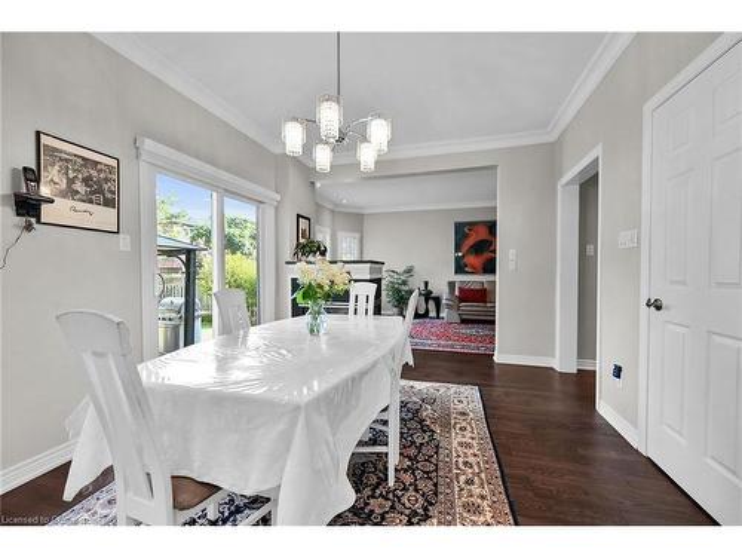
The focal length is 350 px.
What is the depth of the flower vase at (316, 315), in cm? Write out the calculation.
Edge pixels: (316, 300), (317, 335)
Real size ≈ 20.6 cm
Size in pixels = √((317 - 316)² + (335 - 300)²) = 35 px
Distance = focal length × real size / size in pixels = 350 × 20.6 / 35 = 206.0 cm
